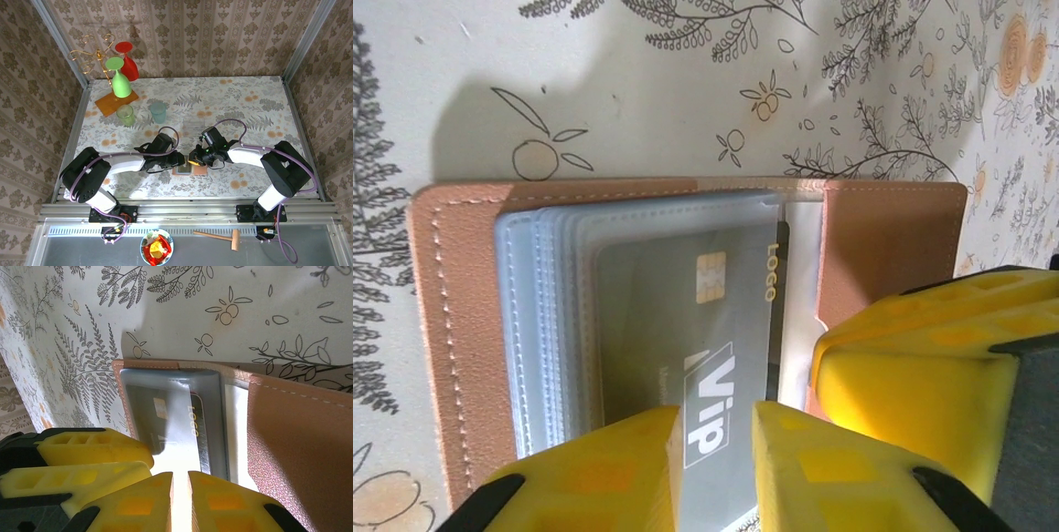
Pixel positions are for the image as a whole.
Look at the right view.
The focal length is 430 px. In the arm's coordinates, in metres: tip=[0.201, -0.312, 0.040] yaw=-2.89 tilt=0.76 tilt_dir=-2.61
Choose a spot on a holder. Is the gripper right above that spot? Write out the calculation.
Holder: at (452, 333)
Where the gripper would land: (689, 406)
Error right in the picture: about -0.043 m
Error up in the picture: about 0.026 m
Picture right, in the arm's axes = (cos(yaw), sin(yaw)) = (cos(-2.89), sin(-2.89)) = (-0.969, -0.249)
Picture up, in the arm's axes = (-sin(yaw), cos(yaw)) = (0.249, -0.969)
Move = error right * picture right + error up * picture up = -0.043 * (-0.969, -0.249) + 0.026 * (0.249, -0.969) = (0.048, -0.014) m
Target = tip + move = (0.201, -0.312) + (0.048, -0.014) = (0.249, -0.326) m
Length of the move = sqrt(0.048^2 + (-0.014)^2) = 0.050 m
Lined up (within 0.02 m)? 0.050 >= 0.02, so no
